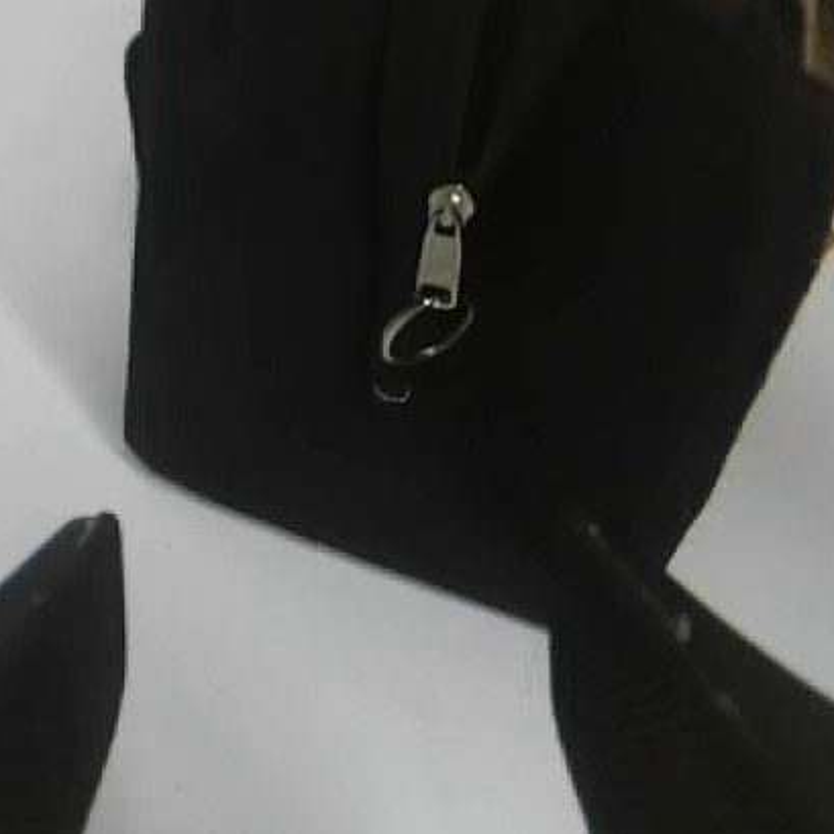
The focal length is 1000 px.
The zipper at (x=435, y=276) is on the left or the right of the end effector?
right

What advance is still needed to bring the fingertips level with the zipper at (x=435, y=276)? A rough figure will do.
about 4 in

